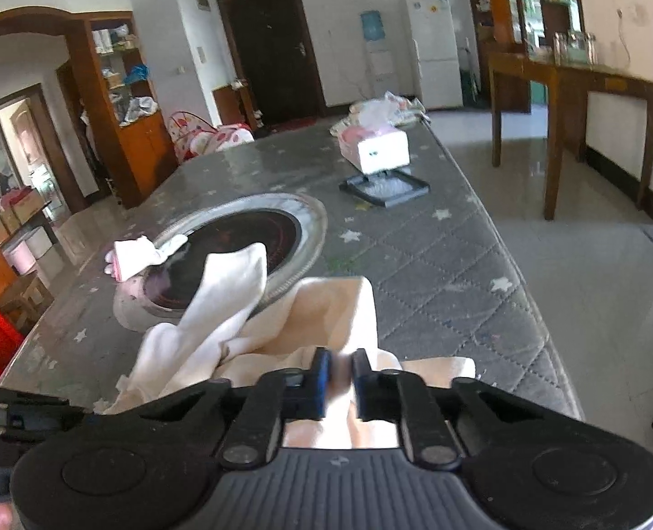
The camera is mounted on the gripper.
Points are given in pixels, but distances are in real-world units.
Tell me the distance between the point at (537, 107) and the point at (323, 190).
395.6 centimetres.
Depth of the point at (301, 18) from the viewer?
339.7 centimetres.
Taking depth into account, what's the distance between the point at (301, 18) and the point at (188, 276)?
432.4 centimetres.
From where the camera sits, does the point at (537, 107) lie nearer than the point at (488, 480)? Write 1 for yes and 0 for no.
0
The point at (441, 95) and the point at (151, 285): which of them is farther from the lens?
The point at (441, 95).
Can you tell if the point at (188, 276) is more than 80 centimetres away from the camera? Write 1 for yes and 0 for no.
0
